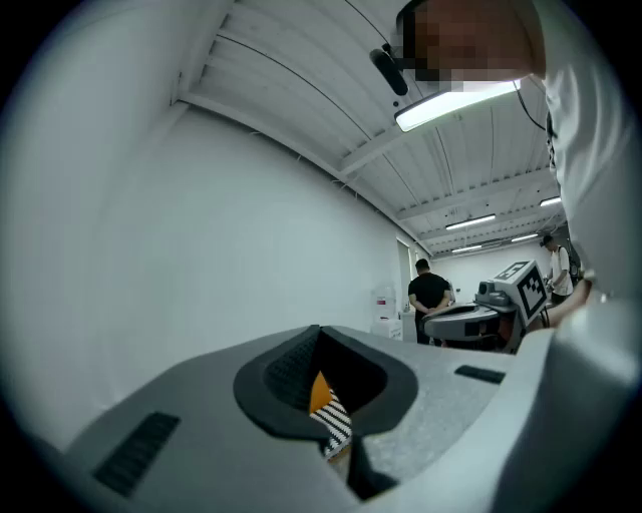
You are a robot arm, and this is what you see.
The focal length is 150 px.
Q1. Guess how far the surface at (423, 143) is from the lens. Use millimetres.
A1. Around 1658 mm.

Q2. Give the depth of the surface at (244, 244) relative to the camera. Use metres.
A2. Around 1.219 m.

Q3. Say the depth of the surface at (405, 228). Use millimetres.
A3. Around 3595 mm.

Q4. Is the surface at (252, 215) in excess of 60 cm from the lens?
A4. Yes.

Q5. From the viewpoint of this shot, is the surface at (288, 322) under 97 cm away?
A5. No.

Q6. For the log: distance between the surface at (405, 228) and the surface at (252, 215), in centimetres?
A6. Around 363.5 cm.

